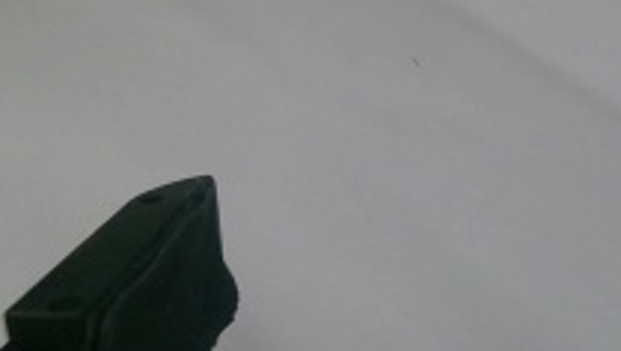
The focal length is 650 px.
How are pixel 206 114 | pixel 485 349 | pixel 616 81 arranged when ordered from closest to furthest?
pixel 485 349, pixel 206 114, pixel 616 81

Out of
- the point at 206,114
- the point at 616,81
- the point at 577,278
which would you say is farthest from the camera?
the point at 616,81

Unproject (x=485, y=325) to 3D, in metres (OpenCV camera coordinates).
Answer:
(0.048, 0.041, 0.172)

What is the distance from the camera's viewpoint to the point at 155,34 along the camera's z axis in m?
0.235

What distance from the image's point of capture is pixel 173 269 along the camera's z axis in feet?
0.269

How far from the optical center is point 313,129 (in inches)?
8.46

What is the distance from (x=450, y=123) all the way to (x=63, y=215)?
12.7 centimetres

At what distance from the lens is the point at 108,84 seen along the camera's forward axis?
0.702ft

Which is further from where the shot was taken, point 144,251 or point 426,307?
point 426,307

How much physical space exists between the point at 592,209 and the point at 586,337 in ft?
0.173

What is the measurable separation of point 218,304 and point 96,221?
0.091 meters

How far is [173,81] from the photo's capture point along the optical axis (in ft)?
0.721

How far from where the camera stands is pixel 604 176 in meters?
0.222

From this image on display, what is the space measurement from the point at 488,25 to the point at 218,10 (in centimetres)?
11.7

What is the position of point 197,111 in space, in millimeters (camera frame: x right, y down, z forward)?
(-34, -20, 212)

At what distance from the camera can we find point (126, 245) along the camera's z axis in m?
0.080

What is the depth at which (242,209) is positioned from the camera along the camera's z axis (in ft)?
0.613

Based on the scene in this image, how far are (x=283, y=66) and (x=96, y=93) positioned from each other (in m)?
0.062

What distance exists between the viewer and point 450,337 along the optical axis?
0.550ft

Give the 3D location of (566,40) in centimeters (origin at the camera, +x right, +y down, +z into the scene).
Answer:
(11.8, -6.3, 28.4)

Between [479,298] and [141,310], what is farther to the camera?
[479,298]

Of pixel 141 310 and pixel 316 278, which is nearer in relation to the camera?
pixel 141 310

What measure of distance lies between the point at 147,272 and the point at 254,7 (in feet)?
0.647
